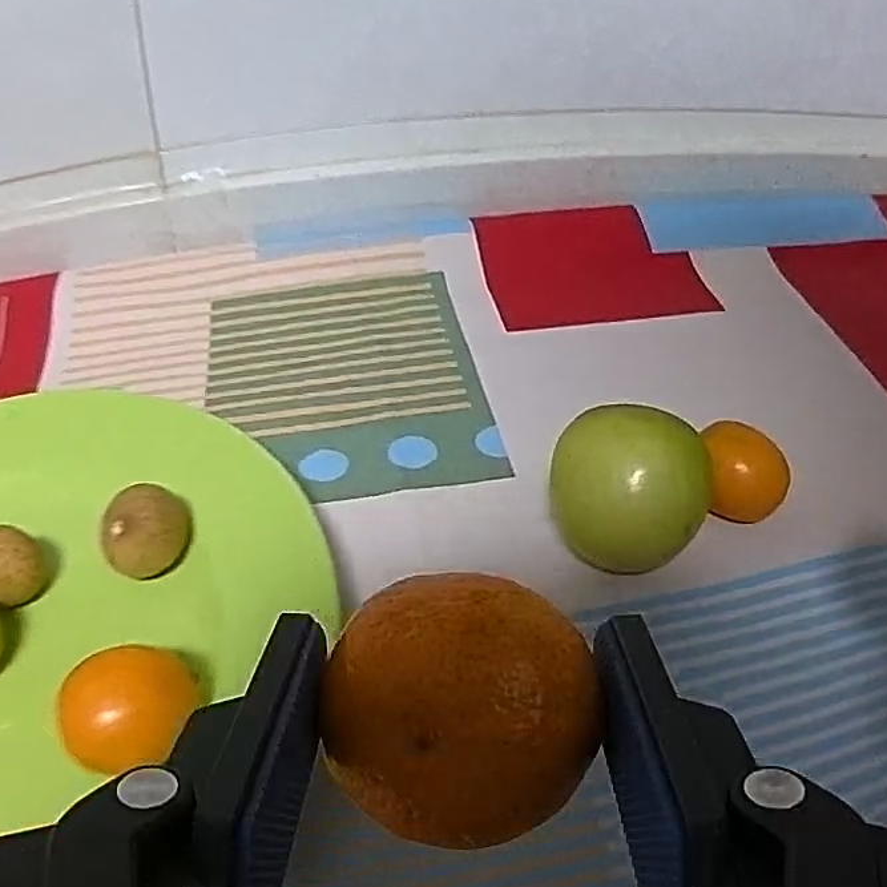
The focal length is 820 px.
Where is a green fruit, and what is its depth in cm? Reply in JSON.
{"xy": [627, 468], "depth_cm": 22.4}
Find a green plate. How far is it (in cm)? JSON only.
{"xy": [43, 463], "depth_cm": 26.9}
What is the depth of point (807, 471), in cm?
28.4
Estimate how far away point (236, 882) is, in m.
0.070
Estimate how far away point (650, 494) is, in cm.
22.3
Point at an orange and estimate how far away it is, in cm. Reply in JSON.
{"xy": [124, 702], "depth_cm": 17.7}
